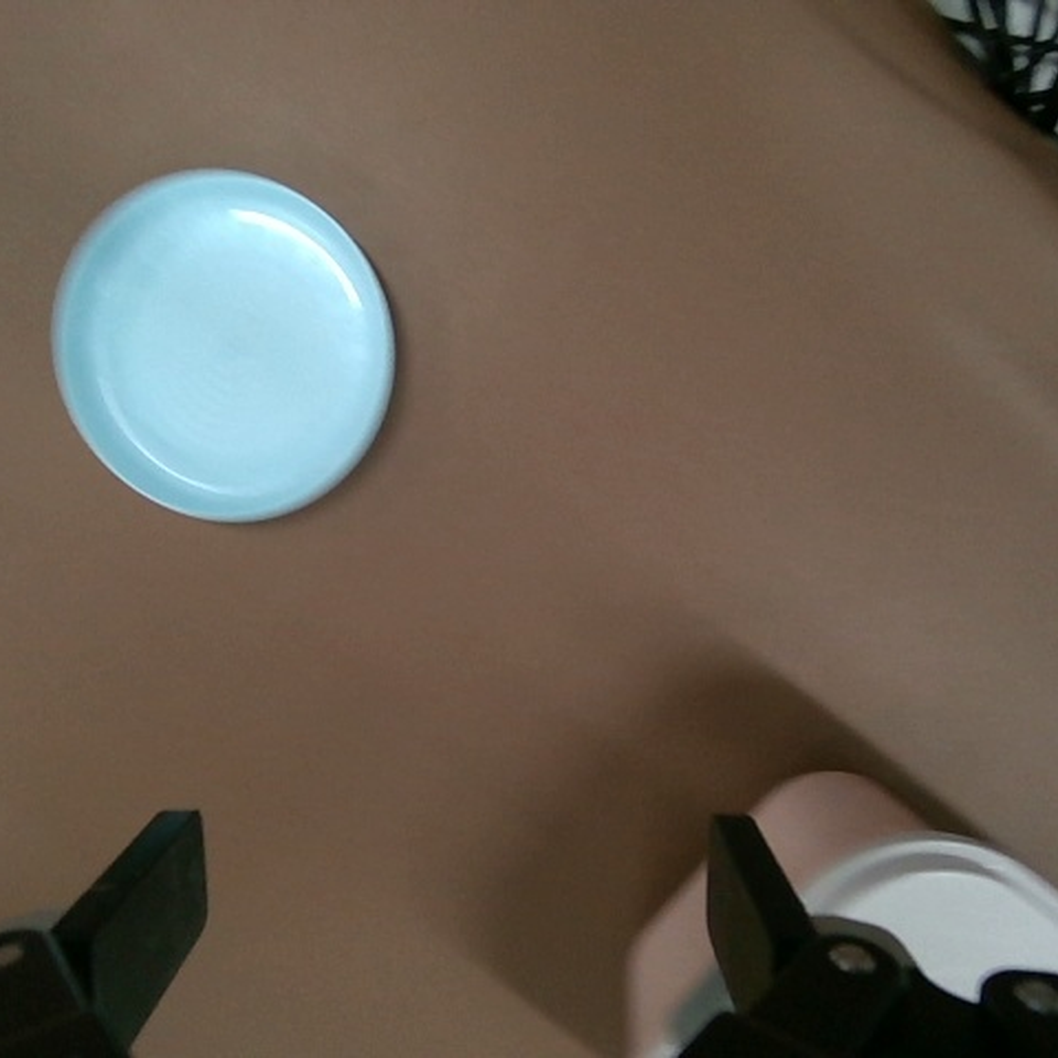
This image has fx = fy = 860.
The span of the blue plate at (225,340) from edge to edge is 19cm.
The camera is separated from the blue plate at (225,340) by 47cm.
